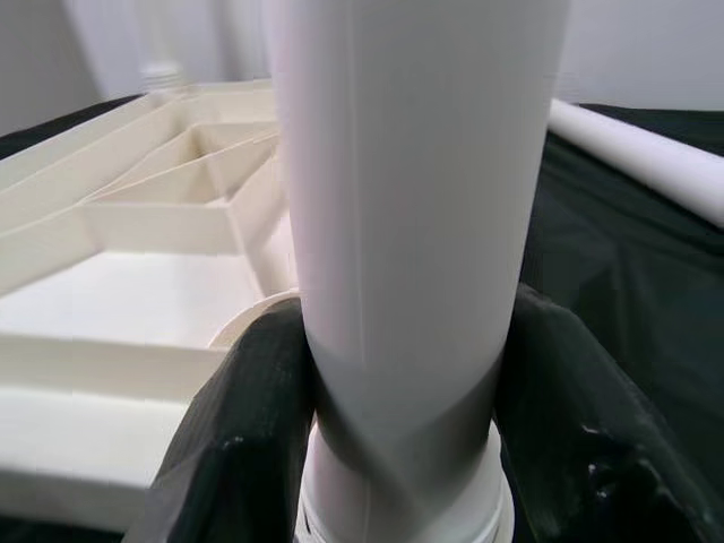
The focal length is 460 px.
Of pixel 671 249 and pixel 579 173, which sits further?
pixel 579 173

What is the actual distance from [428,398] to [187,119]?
513mm

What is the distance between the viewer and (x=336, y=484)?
0.081 meters

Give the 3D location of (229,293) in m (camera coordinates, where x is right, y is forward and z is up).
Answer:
(-0.073, 0.250, -0.017)

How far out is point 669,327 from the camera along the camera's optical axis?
200 millimetres

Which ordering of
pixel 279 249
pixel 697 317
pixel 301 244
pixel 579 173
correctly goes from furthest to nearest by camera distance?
pixel 579 173
pixel 279 249
pixel 697 317
pixel 301 244

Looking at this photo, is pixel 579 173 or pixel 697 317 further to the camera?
pixel 579 173

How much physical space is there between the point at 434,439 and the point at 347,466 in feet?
0.054

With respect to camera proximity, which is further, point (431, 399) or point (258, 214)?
point (258, 214)

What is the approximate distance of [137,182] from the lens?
323mm

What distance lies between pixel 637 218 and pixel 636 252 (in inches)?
1.84

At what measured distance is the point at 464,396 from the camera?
6.8cm

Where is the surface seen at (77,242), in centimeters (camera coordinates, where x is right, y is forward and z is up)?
(-18.7, 29.9, 1.3)

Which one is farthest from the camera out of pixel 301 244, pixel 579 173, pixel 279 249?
pixel 579 173

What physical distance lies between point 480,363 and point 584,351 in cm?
1.5

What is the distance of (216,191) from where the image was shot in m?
0.344

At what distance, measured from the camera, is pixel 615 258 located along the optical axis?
25.2 centimetres

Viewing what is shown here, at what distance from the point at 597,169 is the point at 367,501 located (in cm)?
36.6

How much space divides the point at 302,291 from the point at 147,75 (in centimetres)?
57.0

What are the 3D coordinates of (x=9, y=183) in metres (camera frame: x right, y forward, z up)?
(-0.267, 0.344, 0.059)

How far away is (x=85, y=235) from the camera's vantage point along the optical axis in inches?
11.93

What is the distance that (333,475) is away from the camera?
8.0cm

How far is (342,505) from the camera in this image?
0.268 ft
